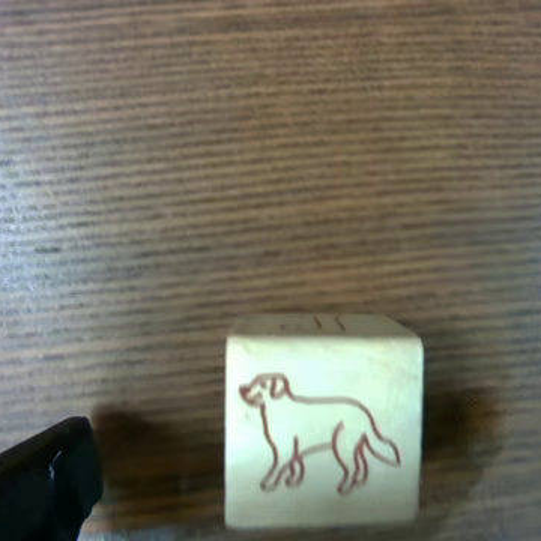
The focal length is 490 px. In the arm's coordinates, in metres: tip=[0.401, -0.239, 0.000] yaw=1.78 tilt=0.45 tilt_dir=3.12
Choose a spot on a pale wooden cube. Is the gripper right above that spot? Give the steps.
Pale wooden cube: at (325, 368)
Going straight down, the gripper lands at: (329, 444)
Gap right in the picture: about -0.003 m
Gap up in the picture: about 0.019 m
Picture right, in the arm's axes = (cos(yaw), sin(yaw)) = (cos(1.78), sin(1.78)) = (-0.208, 0.978)
Picture up, in the arm's axes = (-sin(yaw), cos(yaw)) = (-0.978, -0.208)
Move = gap right * picture right + gap up * picture up = -0.003 * (-0.208, 0.978) + 0.019 * (-0.978, -0.208) = (-0.018, -0.007) m
Goal = tip + move = (0.401, -0.239) + (-0.018, -0.007) = (0.383, -0.246) m
Length of the move = sqrt((-0.018)^2 + (-0.007)^2) = 0.019 m
Lined up (within 0.02 m)? 0.019 < 0.02, so yes
